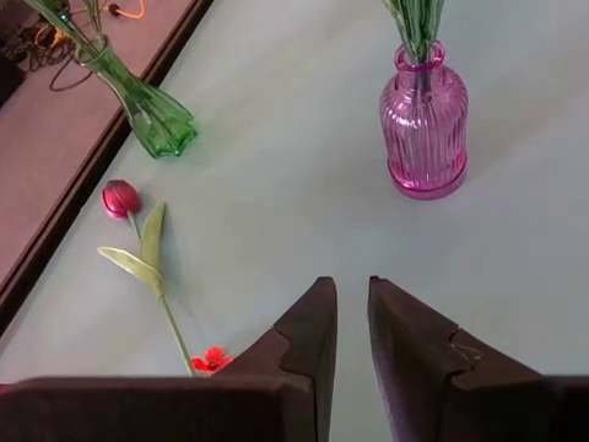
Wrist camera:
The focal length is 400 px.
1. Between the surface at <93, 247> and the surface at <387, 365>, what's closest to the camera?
the surface at <387, 365>
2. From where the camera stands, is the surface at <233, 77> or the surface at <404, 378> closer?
the surface at <404, 378>
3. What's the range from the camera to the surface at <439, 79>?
243 mm
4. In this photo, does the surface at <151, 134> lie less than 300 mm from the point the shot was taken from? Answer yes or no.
no
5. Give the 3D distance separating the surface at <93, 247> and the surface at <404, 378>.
425 mm
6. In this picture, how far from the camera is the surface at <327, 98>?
414 mm
